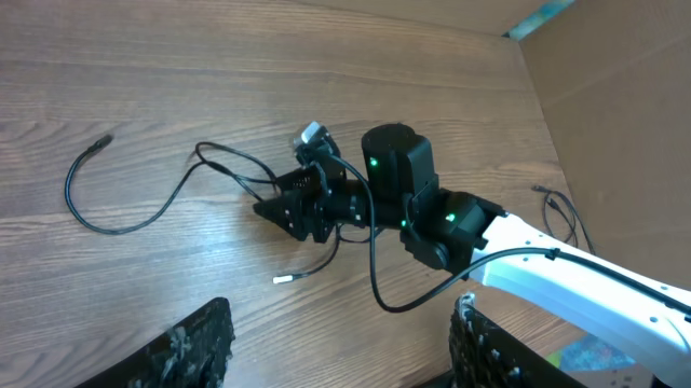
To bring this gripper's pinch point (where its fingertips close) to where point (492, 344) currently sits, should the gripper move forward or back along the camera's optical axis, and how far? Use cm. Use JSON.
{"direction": "back", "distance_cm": 2.4}

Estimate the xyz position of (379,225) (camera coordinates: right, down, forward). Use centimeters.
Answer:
(3.8, 3.6, 40.9)

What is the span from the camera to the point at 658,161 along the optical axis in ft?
2.556

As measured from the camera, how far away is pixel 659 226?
2.592 ft

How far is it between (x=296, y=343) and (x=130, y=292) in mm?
237

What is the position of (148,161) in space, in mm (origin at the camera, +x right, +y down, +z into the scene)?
(-282, -48, 497)

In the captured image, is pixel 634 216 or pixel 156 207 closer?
pixel 156 207

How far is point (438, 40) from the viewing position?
86.0 cm

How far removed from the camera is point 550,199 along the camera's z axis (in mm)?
895

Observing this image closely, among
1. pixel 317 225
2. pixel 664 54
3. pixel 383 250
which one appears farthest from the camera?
pixel 664 54

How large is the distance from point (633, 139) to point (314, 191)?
32.43 inches

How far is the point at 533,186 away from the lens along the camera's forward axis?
879 millimetres

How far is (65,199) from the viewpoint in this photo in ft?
1.448

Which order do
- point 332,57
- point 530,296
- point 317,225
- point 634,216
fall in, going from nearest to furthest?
point 530,296 → point 317,225 → point 332,57 → point 634,216

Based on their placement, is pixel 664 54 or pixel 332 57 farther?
pixel 664 54

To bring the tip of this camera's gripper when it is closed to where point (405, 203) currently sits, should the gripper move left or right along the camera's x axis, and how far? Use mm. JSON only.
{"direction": "right", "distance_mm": 61}

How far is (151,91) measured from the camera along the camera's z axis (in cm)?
52.5

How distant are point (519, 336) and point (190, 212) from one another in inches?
26.96

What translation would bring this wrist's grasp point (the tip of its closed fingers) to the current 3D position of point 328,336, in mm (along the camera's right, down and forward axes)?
(-27, 189, 452)

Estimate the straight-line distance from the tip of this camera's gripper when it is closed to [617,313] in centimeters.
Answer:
28.0

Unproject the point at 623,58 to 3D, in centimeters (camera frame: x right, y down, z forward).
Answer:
(65.2, -32.0, 81.7)

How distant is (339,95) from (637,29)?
27.91 inches

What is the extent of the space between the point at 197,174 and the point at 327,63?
337 mm

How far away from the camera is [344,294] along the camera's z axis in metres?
0.578

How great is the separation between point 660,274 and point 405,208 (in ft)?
2.642

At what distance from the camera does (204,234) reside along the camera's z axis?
506 mm
